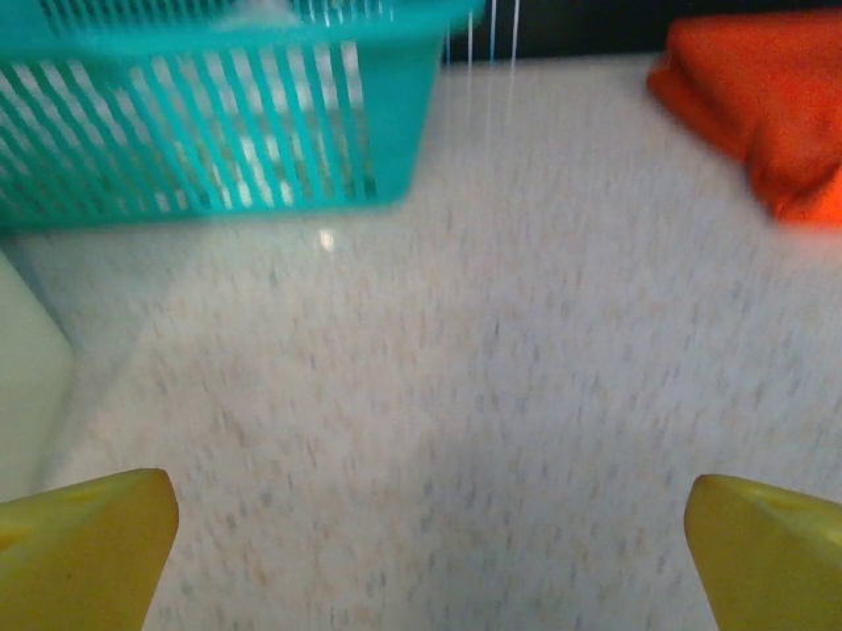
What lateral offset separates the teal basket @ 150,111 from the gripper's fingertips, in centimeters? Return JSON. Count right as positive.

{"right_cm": -11.7}

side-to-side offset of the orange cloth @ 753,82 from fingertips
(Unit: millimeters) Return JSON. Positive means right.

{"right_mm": 190}

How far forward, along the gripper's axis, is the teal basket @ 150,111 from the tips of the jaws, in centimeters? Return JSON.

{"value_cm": 15.7}

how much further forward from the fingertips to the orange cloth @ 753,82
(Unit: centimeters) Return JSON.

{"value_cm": 26.5}

